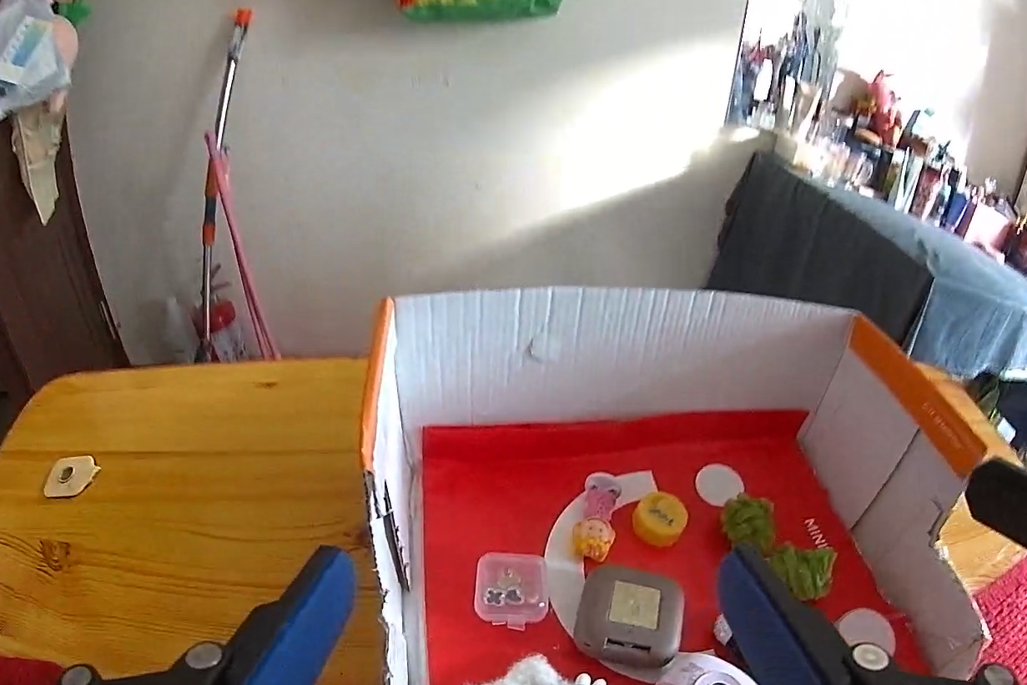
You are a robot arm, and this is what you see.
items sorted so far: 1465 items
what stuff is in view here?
there's an open box with a red bottom, a grey case, a round yellow item, a small clear container, some crinkly green bits, a wooden table, poles against the wall and a cluttered cloth-covered surface.

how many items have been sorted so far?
1465 items

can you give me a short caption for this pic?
a gripper reaches toward an open box of small objects on a wooden table.

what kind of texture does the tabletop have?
wood grain with dark knots

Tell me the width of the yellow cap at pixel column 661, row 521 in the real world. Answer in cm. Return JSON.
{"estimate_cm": 3.1}

